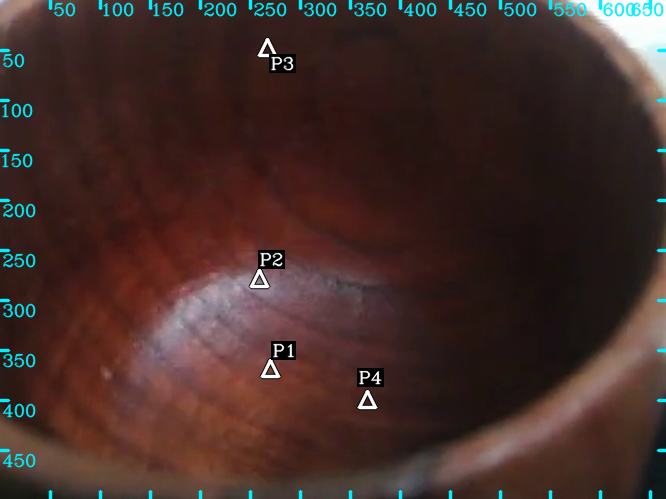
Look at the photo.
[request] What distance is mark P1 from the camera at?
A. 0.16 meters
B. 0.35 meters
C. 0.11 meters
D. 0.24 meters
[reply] C
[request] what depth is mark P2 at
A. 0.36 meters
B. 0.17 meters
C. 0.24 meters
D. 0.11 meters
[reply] D
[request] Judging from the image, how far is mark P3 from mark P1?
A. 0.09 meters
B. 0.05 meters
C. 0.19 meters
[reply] B
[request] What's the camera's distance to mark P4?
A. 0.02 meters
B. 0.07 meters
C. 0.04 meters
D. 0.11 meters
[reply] D
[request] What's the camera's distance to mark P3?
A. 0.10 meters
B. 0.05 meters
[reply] A
